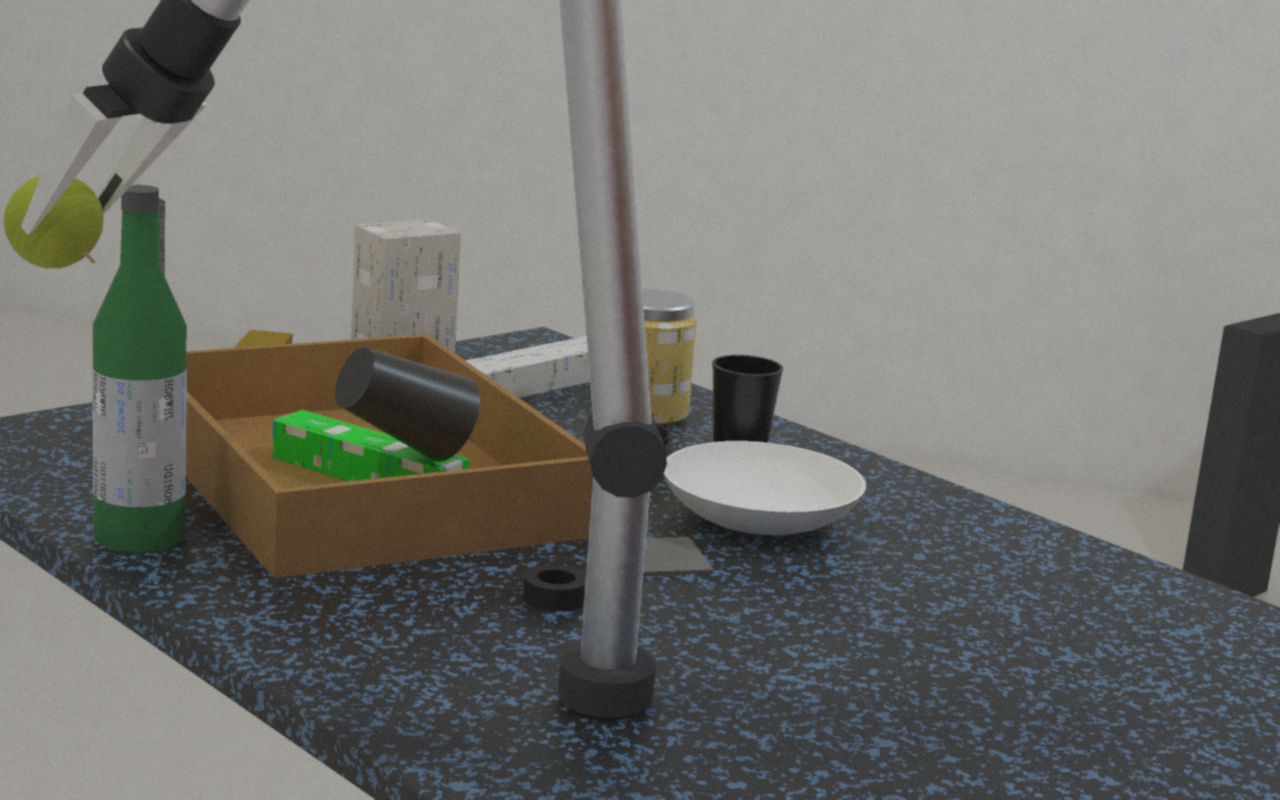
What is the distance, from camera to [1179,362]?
181.62 inches

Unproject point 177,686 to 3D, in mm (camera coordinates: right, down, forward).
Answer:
(-782, 484, 3399)

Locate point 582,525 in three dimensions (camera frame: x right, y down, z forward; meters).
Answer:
(-0.051, 0.111, 1.782)

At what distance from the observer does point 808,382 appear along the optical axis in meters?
4.887

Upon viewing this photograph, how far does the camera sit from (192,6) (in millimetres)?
1227

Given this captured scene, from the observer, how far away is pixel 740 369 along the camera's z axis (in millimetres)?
2004

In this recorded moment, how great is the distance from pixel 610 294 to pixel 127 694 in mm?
2232

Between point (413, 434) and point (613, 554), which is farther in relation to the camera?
point (413, 434)

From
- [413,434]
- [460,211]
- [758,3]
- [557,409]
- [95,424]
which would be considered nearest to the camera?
[95,424]

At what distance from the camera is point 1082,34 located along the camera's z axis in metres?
4.480

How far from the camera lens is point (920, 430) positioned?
483.7 cm

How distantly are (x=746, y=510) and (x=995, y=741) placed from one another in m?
0.378

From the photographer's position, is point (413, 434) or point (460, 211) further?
point (460, 211)

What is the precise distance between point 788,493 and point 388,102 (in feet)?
10.806

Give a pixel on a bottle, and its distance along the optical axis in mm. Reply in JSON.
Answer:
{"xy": [139, 393], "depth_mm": 1641}

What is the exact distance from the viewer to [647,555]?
5.746 feet

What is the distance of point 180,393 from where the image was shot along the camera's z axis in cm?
166.8

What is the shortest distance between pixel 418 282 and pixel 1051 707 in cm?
91.7
